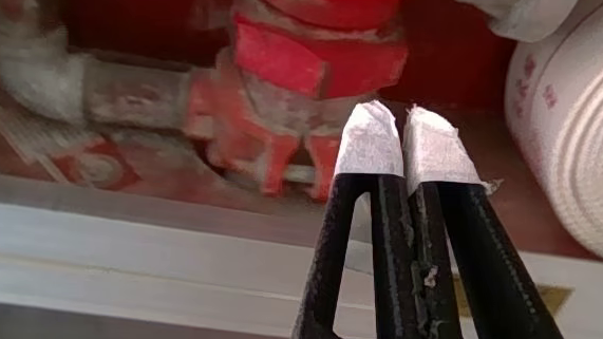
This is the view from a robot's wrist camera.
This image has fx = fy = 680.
the point at (421, 91) camera depth (cm) = 49
depth order the point at (189, 323) vs the point at (366, 11) - farther = point at (189, 323)
estimated depth of the point at (22, 317) (cm) = 40
viewer distance to the point at (162, 258) (cm) = 36
the point at (565, 174) z-depth (cm) = 37
the point at (4, 152) z distance from camera (cm) = 39
